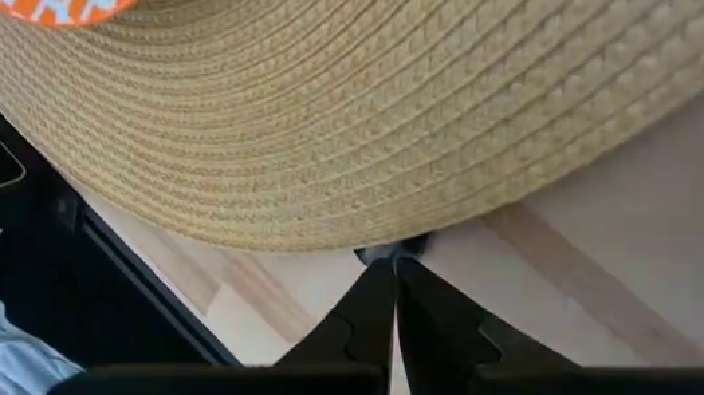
depth at the point at (x=212, y=273): 17.1 cm
further back: the point at (x=260, y=213) or the point at (x=436, y=213): The point at (x=260, y=213)
depth difference (the point at (x=50, y=222) farther than the point at (x=436, y=279)): 13.6 cm
